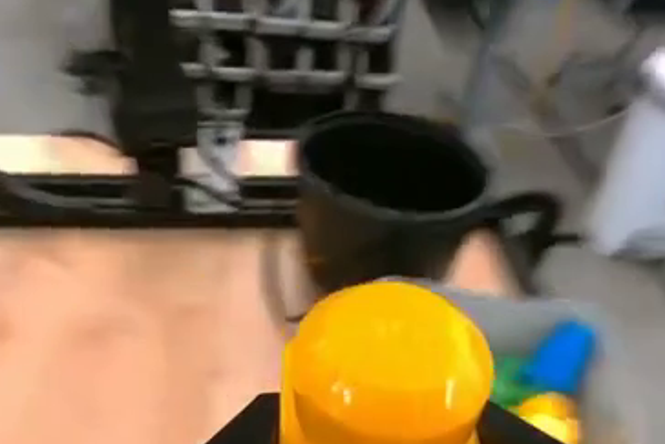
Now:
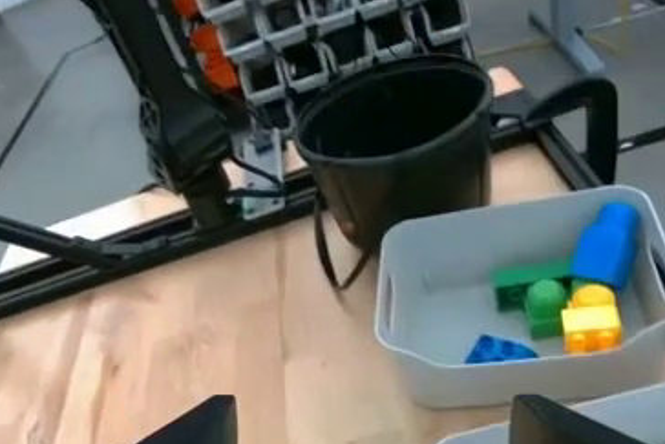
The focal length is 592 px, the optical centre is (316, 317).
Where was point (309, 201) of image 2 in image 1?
[264, 215]
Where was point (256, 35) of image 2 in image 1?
[195, 6]
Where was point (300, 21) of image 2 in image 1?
[242, 10]
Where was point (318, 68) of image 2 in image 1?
[244, 62]
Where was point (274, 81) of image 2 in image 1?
[197, 57]
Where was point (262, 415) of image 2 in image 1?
[183, 436]
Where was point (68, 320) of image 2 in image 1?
out of view
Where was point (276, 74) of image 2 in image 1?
[201, 50]
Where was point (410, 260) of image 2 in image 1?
hidden
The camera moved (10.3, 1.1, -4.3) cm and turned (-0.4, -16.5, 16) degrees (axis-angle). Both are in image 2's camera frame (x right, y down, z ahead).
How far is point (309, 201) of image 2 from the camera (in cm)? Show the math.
In image 1: (264, 215)
Lens distortion: small
Corrected for the turn = (264, 215) rotated by (0.4, 16.5, -16) degrees = (407, 204)
Parallax in x = 407 − 309 = 98 px
Pixels from centre = 407 − 316 = 91 px
Depth = (focal length × move right − pixels from centre × move ahead) ÷ parallax = (592 × 10.3 − 91 × (-4.3)) ÷ 98 = (6097.6 − (-391.3)) ÷ 98 = 6488.9 ÷ 98 = 66.2 cm
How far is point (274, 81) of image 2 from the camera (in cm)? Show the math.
In image 1: (197, 57)
Lens distortion: small
Corrected for the turn = (197, 57) rotated by (0.4, 16.5, -16) degrees = (301, 79)
Parallax in x = 301 − 274 = 27 px
Pixels from centre = 301 − 316 = -15 px
Depth = (focal length × move right − pixels from centre × move ahead) ÷ parallax = (592 × 10.3 − (-15) × (-4.3)) ÷ 27 = (6097.6 − 64.5) ÷ 27 = 6033.1 ÷ 27 = 223.4 cm
